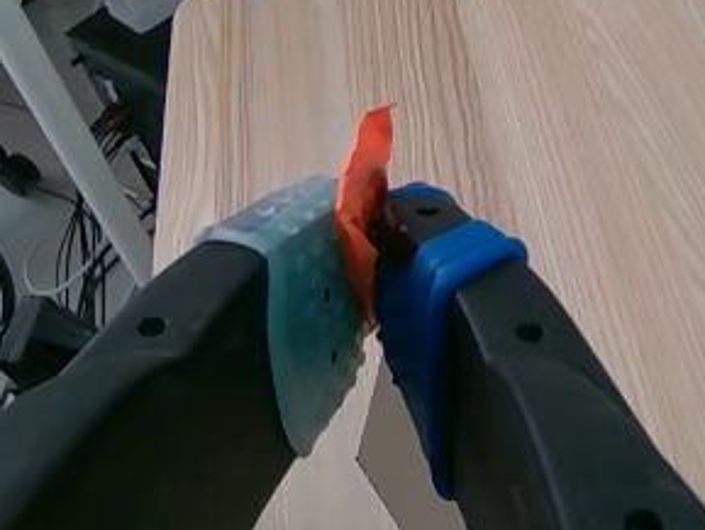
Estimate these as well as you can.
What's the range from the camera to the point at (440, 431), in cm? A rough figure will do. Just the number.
11
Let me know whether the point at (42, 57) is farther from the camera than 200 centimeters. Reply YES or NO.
NO.
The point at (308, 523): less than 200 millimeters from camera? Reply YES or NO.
NO.
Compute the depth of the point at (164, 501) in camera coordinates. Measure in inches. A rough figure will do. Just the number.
3
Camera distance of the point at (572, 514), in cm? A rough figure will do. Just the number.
7
